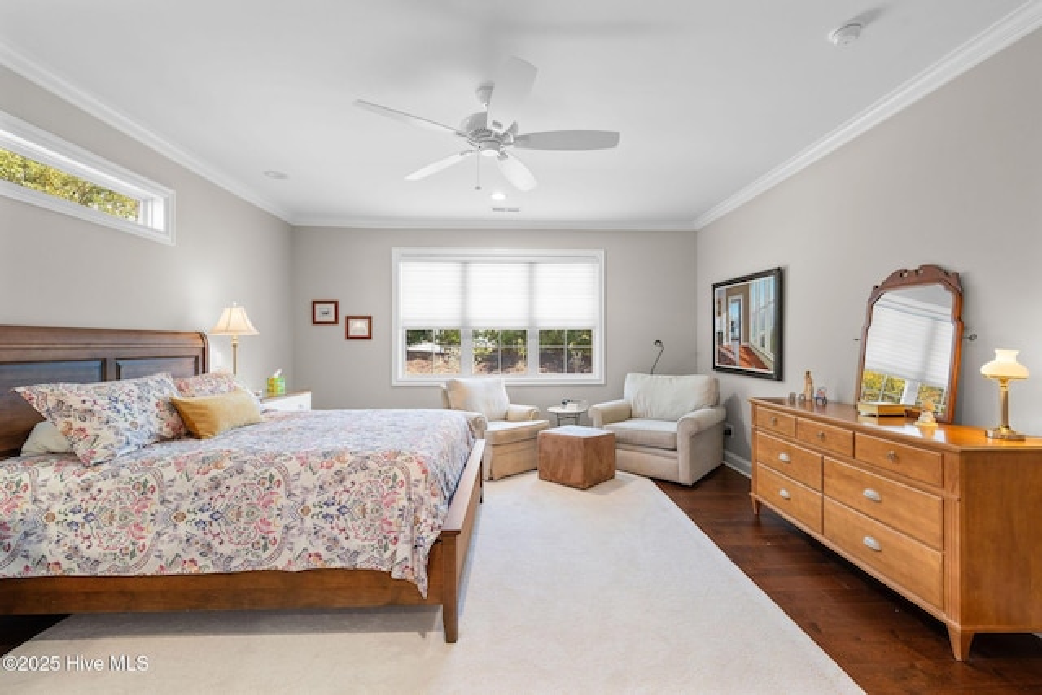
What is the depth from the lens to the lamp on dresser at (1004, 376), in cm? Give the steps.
Edges: (1004, 348), (1004, 439)
Physical span across the line of sight ≈ 38.2 cm
Span in the image = 439 - 348 = 91 px
Focal length ≈ 490 px
Distance from the camera = focal length × physical span / span in the image = 490 × 38.2 / 91 = 205.7 cm
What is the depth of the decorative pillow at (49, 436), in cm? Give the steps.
Edges: (20, 450), (71, 450)
Physical span across the line of sight ≈ 24.5 cm
Span in the image = 71 - 20 = 51 px
Distance from the camera = focal length × physical span / span in the image = 490 × 24.5 / 51 = 235.4 cm
